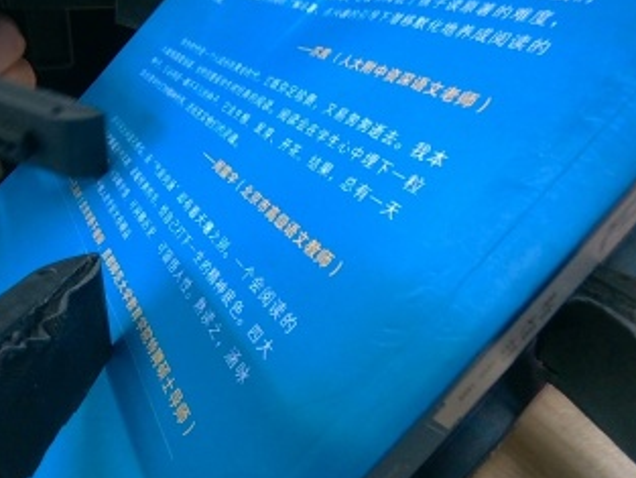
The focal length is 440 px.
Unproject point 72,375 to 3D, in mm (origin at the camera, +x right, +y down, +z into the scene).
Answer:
(-40, 22, 69)

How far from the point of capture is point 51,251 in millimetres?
123

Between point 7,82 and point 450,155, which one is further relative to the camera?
point 7,82

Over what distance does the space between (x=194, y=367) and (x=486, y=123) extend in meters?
0.064

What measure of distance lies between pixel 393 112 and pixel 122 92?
12.6 cm

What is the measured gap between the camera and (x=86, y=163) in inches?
4.50

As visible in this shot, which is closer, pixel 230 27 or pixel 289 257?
pixel 289 257

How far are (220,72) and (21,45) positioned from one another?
0.131 m

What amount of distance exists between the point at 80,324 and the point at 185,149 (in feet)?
0.174

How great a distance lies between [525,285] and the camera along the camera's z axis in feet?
0.179

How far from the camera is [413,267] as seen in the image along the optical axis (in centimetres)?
6.2

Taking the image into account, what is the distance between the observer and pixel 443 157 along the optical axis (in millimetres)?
69

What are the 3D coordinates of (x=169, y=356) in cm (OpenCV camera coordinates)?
(-2.6, 2.1, 7.6)

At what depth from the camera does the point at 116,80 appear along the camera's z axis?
173 mm

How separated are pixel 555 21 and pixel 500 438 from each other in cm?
9.7

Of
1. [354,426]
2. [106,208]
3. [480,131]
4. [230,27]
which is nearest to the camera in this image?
[354,426]

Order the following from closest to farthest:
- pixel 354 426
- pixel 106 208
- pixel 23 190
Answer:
pixel 354 426 → pixel 106 208 → pixel 23 190

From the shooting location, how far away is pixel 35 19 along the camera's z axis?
0.191 m

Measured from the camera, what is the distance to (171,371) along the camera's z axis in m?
0.074

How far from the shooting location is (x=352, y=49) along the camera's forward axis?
0.307 feet

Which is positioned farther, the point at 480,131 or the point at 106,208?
the point at 106,208

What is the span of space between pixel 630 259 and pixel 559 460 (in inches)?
2.39

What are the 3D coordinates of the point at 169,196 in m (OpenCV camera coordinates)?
(-0.035, -0.010, 0.101)
